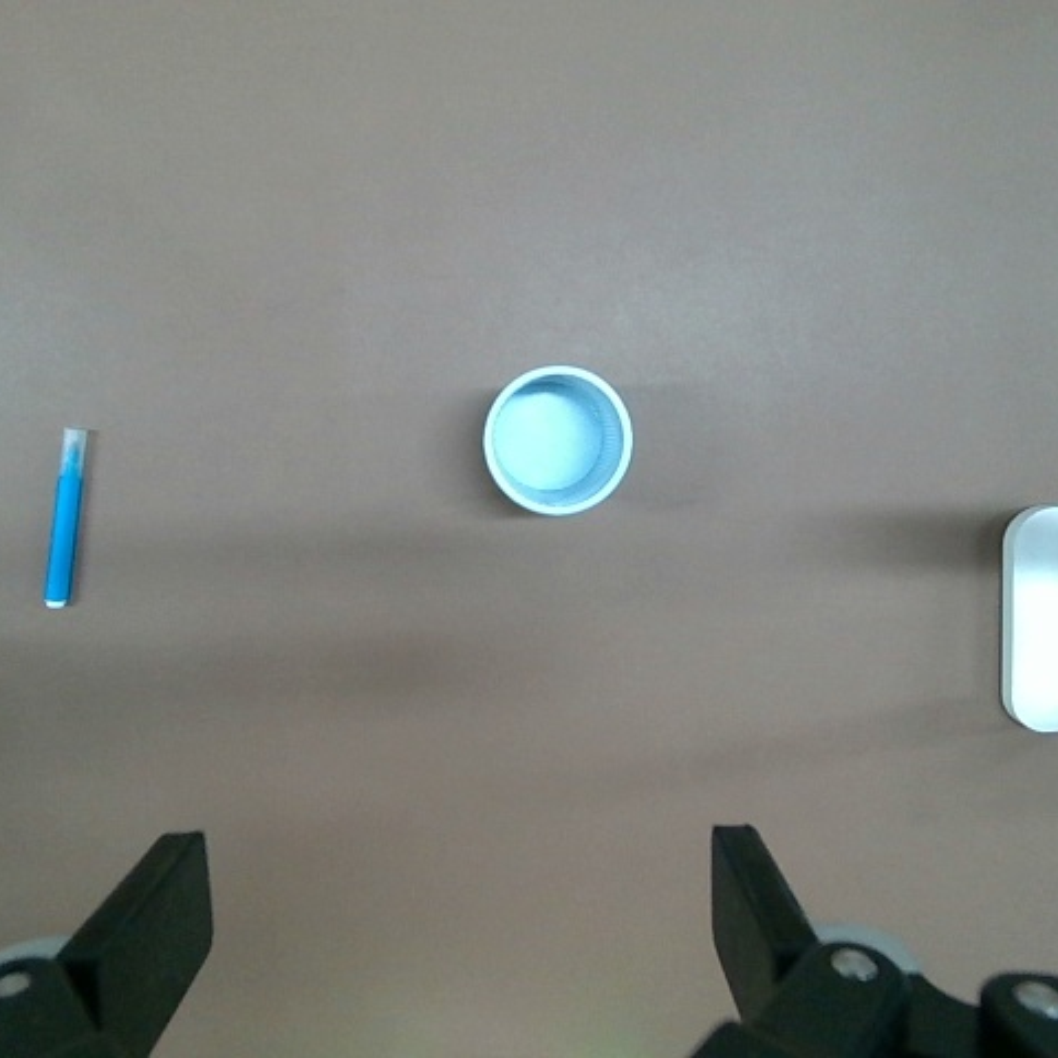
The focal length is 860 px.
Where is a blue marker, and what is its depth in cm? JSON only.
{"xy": [76, 439], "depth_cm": 60.9}
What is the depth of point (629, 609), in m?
0.63
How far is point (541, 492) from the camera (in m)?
0.58
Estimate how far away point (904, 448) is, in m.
0.61
